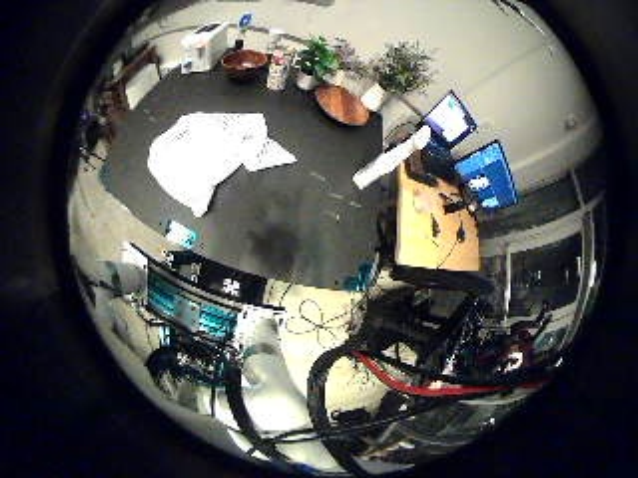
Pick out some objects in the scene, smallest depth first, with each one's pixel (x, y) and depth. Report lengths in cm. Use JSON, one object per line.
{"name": "brown wooden bowl", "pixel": [345, 108], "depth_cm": 58.8}
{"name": "computer monitor", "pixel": [451, 122], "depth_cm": 61.0}
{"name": "wooden desk", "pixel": [417, 204], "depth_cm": 64.8}

